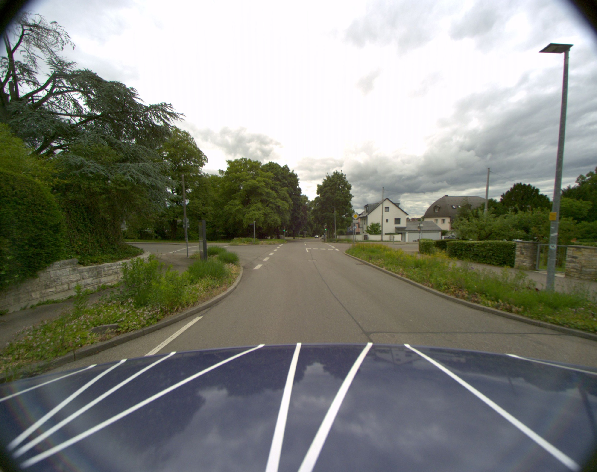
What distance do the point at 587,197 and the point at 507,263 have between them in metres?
61.3

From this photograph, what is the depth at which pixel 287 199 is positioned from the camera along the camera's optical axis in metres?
40.6

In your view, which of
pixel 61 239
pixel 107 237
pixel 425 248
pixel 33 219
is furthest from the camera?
pixel 425 248

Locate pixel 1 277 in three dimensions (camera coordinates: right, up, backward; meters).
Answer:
(-5.52, -0.73, -3.88)

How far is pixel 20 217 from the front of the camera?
415 cm

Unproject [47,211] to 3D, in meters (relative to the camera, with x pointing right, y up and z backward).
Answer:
(-5.90, 0.62, -4.90)

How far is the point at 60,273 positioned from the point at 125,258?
3496mm

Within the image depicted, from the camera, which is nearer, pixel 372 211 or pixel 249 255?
pixel 249 255

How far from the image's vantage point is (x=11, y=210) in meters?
4.03

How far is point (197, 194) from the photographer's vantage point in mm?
31106

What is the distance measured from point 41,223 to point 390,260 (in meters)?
11.4

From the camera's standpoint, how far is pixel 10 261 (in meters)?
4.03

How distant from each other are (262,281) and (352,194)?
36909mm

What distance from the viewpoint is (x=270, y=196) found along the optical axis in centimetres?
3898

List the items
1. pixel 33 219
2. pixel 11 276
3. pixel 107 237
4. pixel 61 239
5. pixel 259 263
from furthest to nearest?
pixel 259 263 → pixel 107 237 → pixel 61 239 → pixel 33 219 → pixel 11 276

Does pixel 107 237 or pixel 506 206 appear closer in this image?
pixel 107 237

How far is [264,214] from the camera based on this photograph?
3625 centimetres

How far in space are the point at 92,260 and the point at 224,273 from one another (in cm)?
418

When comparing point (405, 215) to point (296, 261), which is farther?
point (405, 215)

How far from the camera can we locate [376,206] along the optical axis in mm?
47328

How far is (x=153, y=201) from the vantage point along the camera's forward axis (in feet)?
33.3

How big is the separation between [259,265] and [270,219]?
23424 millimetres

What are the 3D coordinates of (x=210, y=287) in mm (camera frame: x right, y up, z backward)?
(-2654, -1470, -6247)
